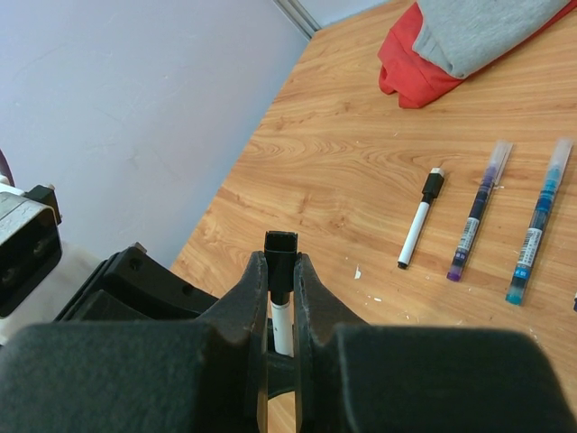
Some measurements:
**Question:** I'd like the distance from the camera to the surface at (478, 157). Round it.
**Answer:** Looks like 34 cm.

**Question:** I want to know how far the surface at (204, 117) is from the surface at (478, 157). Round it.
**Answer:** It comes to 61 cm.

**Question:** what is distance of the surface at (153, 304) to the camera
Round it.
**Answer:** About 18 cm from the camera.

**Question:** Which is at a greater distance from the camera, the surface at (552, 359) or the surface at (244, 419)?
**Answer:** The surface at (552, 359) is further.

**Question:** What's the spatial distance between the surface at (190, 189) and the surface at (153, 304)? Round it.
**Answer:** Roughly 65 cm.

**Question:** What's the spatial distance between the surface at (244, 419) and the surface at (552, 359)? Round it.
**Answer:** Somewhere around 26 cm.

